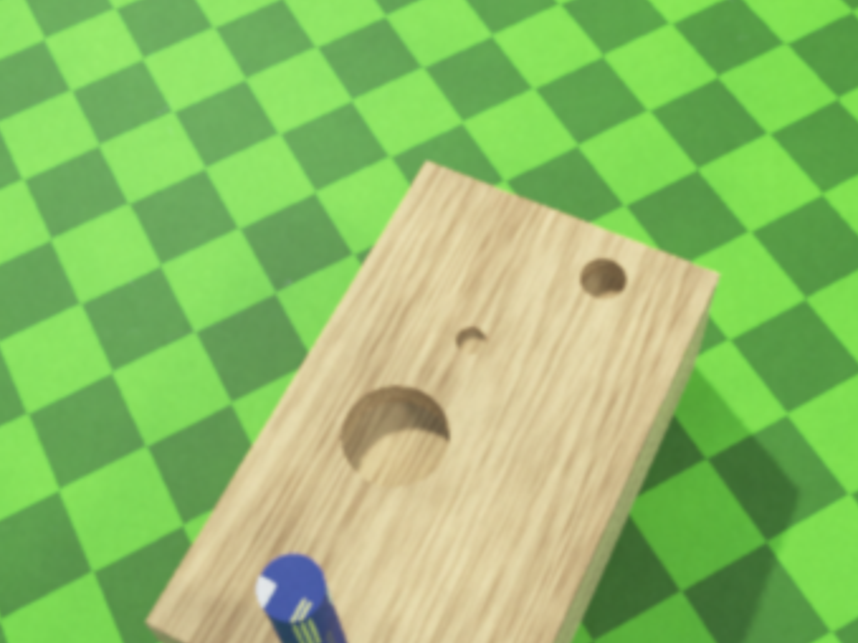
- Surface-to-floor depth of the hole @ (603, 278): 0.9cm
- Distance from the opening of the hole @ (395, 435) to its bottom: 1.2cm
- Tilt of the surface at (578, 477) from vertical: 90 deg
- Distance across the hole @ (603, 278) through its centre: 1.5cm
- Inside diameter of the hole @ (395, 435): 3.3cm
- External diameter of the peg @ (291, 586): 1.6cm
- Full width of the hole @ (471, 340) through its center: 1.0cm
